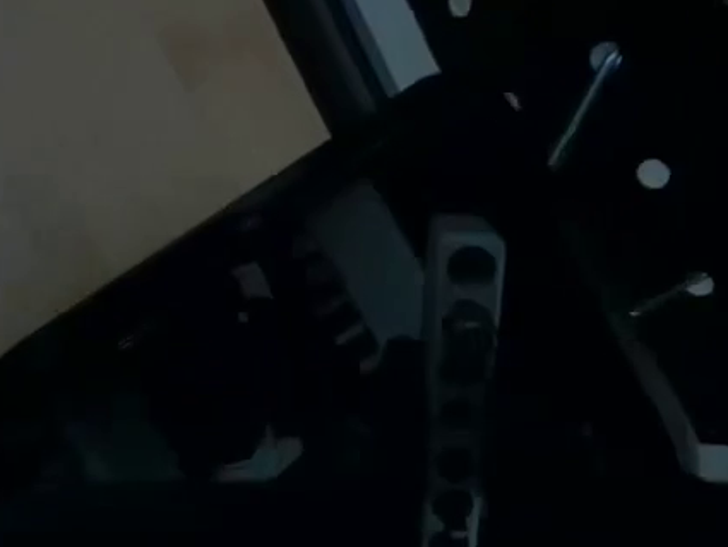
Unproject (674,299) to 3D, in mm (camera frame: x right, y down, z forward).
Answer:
(86, 7, 150)

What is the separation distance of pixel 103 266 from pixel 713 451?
0.183 metres

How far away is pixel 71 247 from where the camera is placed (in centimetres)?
14.3

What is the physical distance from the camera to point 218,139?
0.170m

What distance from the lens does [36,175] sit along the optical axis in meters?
0.141

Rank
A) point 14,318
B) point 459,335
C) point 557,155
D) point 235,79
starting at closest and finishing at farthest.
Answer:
point 459,335 < point 14,318 < point 557,155 < point 235,79

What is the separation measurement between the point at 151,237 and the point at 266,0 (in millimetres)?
90

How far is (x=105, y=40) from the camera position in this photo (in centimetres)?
15.5

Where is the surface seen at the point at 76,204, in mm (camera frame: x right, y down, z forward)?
(-73, -18, 145)

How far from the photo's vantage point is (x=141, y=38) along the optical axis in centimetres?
16.1

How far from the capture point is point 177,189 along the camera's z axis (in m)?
0.161

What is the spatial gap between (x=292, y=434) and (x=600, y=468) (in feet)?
0.253

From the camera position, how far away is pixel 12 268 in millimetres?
136

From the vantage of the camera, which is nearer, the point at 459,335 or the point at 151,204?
the point at 459,335

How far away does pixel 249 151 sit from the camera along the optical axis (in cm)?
17.5

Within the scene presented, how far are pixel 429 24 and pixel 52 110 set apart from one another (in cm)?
10.7

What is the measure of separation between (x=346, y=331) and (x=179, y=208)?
0.067m

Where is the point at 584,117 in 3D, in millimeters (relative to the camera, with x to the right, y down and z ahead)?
(59, -41, 145)

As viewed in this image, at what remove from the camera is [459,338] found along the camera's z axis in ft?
0.291

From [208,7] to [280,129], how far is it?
0.042 meters

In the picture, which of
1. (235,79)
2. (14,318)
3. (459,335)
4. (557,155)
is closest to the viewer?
(459,335)

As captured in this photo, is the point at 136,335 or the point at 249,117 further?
the point at 249,117

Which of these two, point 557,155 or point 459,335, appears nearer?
point 459,335
